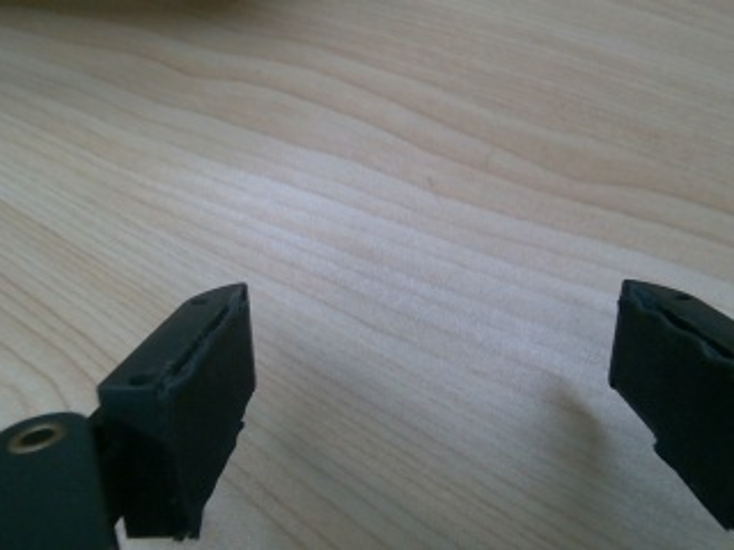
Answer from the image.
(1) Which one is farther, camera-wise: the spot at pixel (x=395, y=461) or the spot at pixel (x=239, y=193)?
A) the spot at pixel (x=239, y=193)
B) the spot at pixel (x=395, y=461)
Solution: A) the spot at pixel (x=239, y=193)
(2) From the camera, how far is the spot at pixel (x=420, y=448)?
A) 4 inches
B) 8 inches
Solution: A) 4 inches
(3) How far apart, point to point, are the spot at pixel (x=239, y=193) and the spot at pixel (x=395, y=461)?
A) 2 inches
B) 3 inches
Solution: B) 3 inches
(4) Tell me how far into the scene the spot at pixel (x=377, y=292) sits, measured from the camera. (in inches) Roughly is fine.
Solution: 5 inches
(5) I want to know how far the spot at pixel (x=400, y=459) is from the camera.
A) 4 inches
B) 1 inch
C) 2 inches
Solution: A) 4 inches
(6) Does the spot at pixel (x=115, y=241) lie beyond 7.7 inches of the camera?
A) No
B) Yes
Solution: A) No
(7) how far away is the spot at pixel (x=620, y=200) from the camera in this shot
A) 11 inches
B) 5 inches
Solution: B) 5 inches
